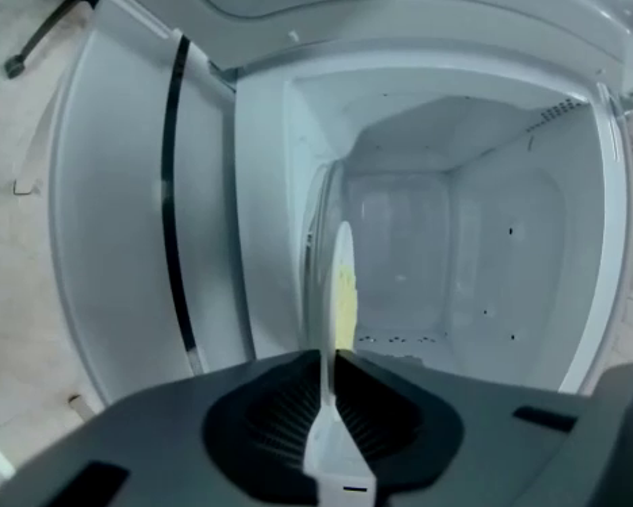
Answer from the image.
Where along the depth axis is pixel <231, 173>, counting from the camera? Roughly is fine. 12 centimeters
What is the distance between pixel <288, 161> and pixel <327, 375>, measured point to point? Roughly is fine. 12 centimeters
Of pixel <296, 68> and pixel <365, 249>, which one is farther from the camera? pixel <365, 249>
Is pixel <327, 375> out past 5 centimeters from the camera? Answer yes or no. yes
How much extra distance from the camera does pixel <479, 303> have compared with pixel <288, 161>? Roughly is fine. 9 centimeters
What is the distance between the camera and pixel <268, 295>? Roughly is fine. 12 centimeters
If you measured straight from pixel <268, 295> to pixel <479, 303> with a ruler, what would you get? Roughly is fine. 23 centimeters
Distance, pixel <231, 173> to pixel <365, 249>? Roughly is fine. 22 centimeters
